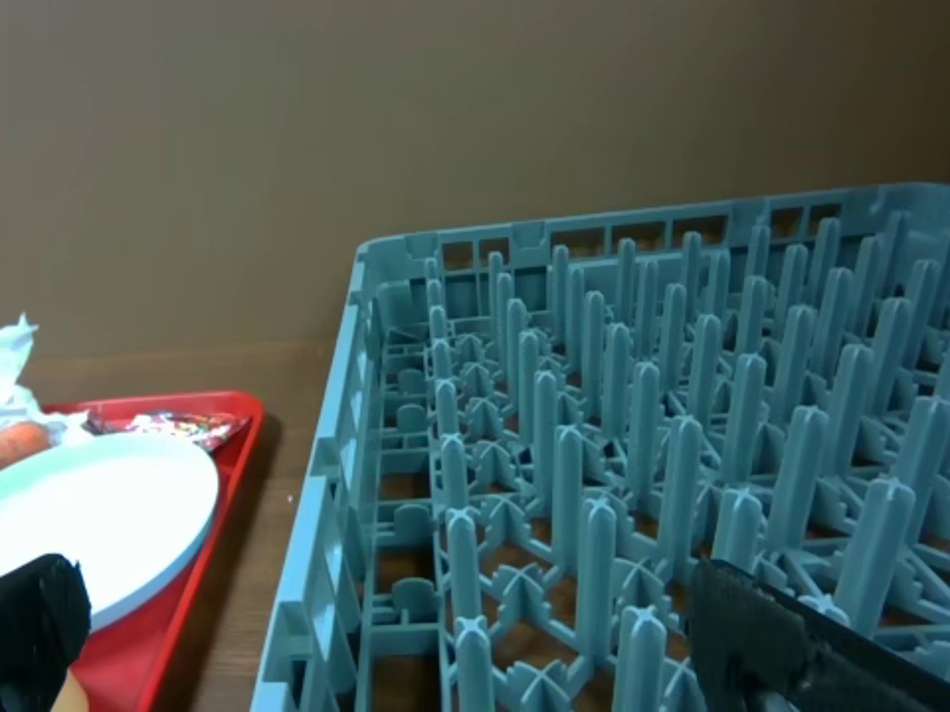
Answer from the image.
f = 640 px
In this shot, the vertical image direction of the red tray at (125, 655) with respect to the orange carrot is down.
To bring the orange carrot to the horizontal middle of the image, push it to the right.
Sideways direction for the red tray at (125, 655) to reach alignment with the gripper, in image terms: right.
